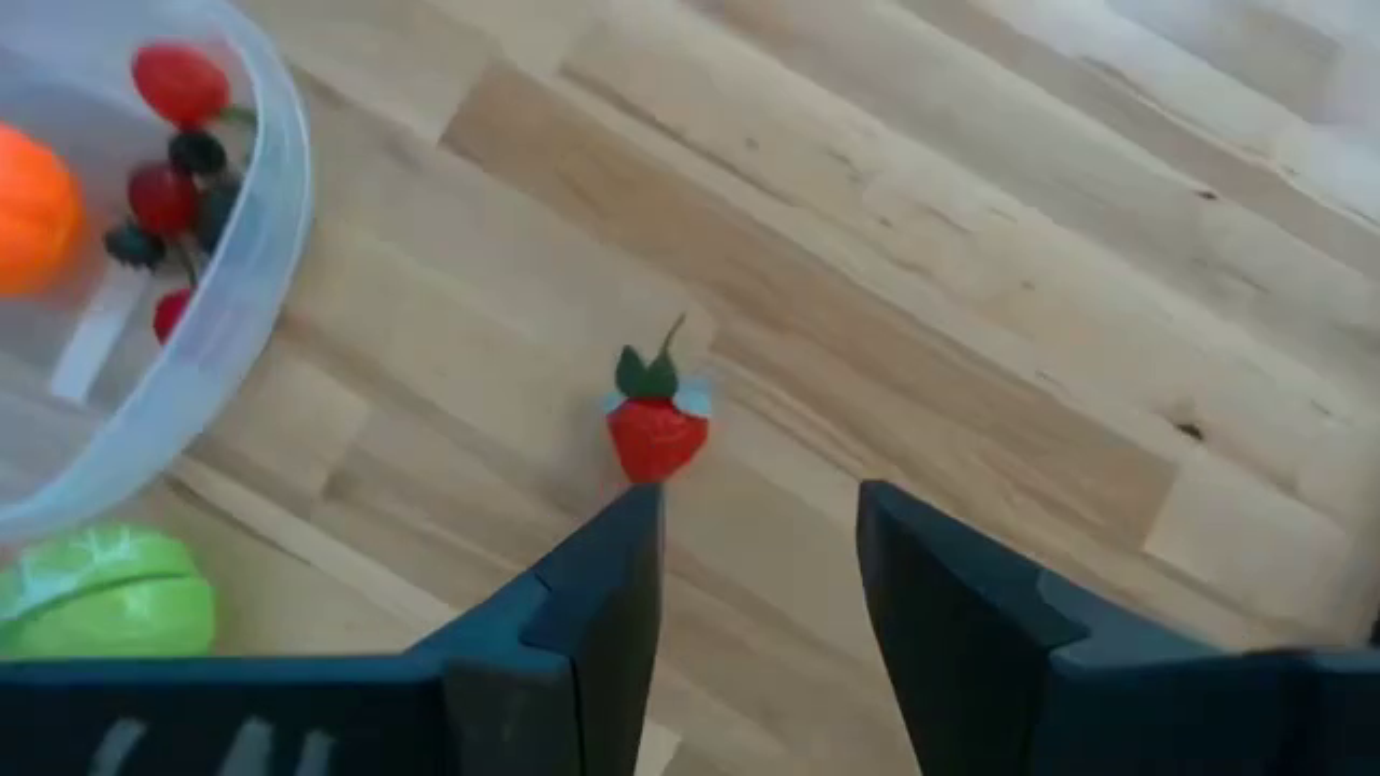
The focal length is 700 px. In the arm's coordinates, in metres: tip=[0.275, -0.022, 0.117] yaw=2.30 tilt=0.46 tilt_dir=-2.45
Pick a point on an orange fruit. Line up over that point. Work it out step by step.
Orange fruit: pixel (39, 192)
Spot straight below the gripper: (727, 485)
Gap right in the picture: about -0.206 m
Gap up in the picture: about 0.088 m
Picture right, in the arm's axes = (cos(yaw), sin(yaw)) = (cos(2.30), sin(2.30)) = (-0.666, 0.746)
Picture up, in the arm's axes = (-sin(yaw), cos(yaw)) = (-0.746, -0.666)
Move = gap right * picture right + gap up * picture up = -0.206 * (-0.666, 0.746) + 0.088 * (-0.746, -0.666) = (0.072, -0.212) m
Goal = tip + move = (0.275, -0.022) + (0.072, -0.212) = (0.347, -0.234) m
Distance to move = sqrt(0.072^2 + (-0.212)^2) = 0.224 m
Lined up already (within 0.02 m)? 0.224 >= 0.02, so no
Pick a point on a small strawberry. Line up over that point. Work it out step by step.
Small strawberry: pixel (658, 408)
Spot straight below the gripper: (727, 485)
Gap right in the picture: about -0.023 m
Gap up in the picture: about 0.024 m
Picture right, in the arm's axes = (cos(yaw), sin(yaw)) = (cos(2.30), sin(2.30)) = (-0.666, 0.746)
Picture up, in the arm's axes = (-sin(yaw), cos(yaw)) = (-0.746, -0.666)
Move = gap right * picture right + gap up * picture up = -0.023 * (-0.666, 0.746) + 0.024 * (-0.746, -0.666) = (-0.003, -0.033) m
Goal = tip + move = (0.275, -0.022) + (-0.003, -0.033) = (0.272, -0.055) m
Distance to move = sqrt((-0.003)^2 + (-0.033)^2) = 0.033 m
Lined up already (within 0.02 m)? 0.033 >= 0.02, so no
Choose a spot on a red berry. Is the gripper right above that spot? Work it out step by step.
Red berry: pixel (180, 78)
Spot straight below the gripper: (727, 485)
Gap right in the picture: about -0.175 m
Gap up in the picture: about 0.130 m
Picture right, in the arm's axes = (cos(yaw), sin(yaw)) = (cos(2.30), sin(2.30)) = (-0.666, 0.746)
Picture up, in the arm's axes = (-sin(yaw), cos(yaw)) = (-0.746, -0.666)
Move = gap right * picture right + gap up * picture up = -0.175 * (-0.666, 0.746) + 0.130 * (-0.746, -0.666) = (0.020, -0.217) m
Goal = tip + move = (0.275, -0.022) + (0.020, -0.217) = (0.295, -0.239) m
Distance to move = sqrt(0.020^2 + (-0.217)^2) = 0.218 m
Lined up (within 0.02 m)? 0.218 >= 0.02, so no
